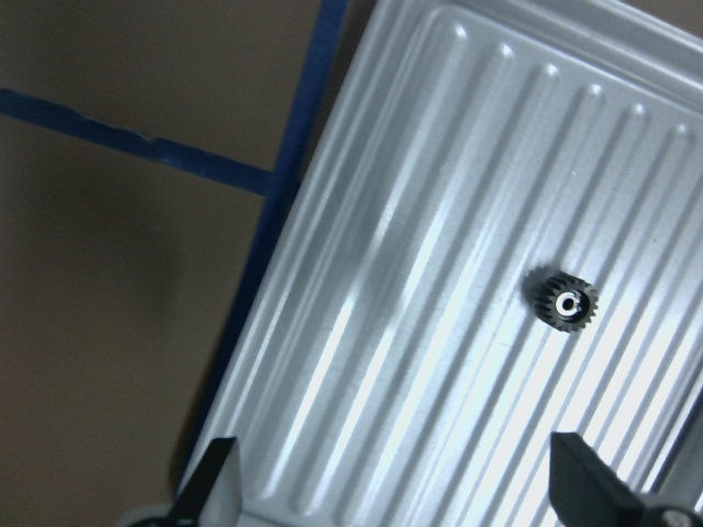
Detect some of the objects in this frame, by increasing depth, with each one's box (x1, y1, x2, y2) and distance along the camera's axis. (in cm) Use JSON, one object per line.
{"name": "small black gear", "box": [533, 271, 598, 333], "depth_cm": 19.7}
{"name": "silver metal tray", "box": [194, 0, 703, 527], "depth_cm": 20.3}

